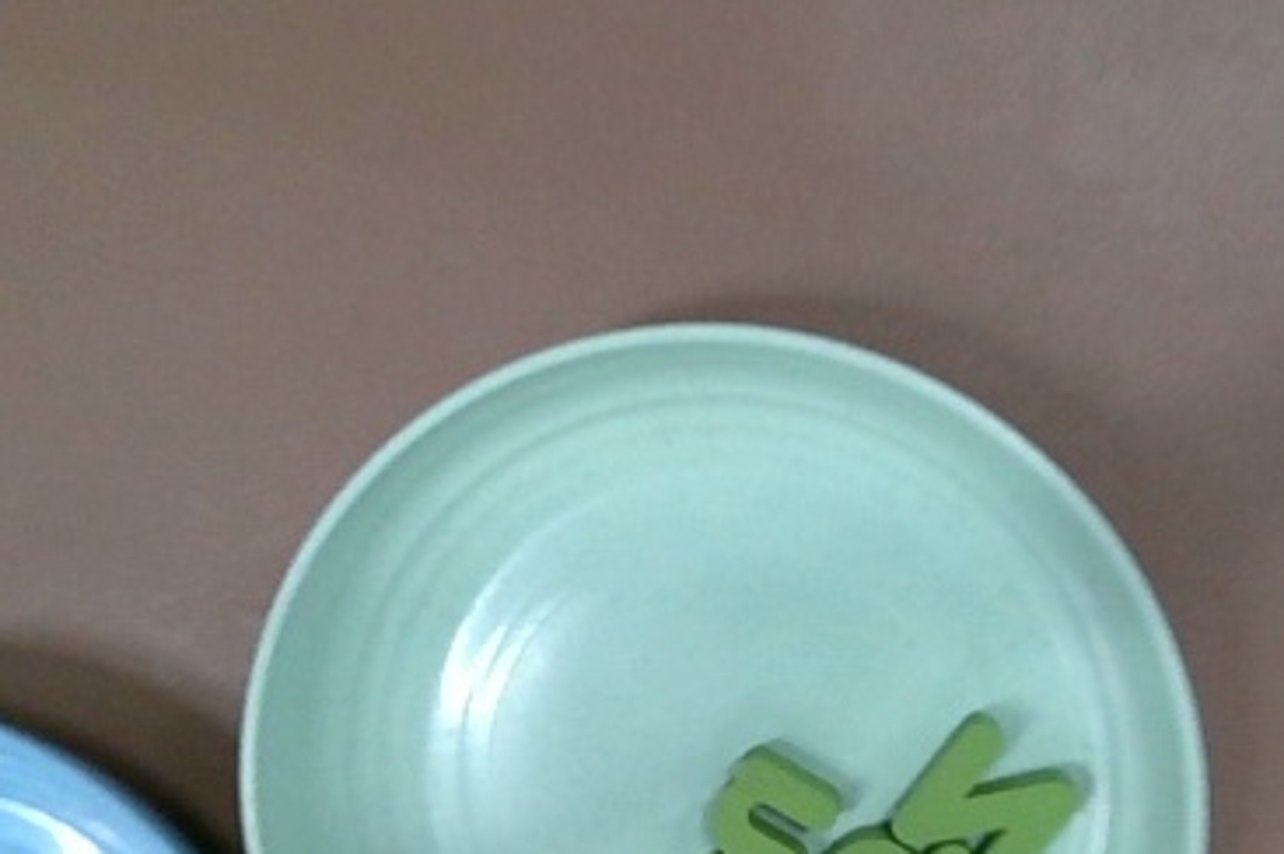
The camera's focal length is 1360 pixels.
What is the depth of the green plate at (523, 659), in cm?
28.0
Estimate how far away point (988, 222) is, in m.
0.278
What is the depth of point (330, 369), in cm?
29.4
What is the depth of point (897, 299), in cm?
28.2
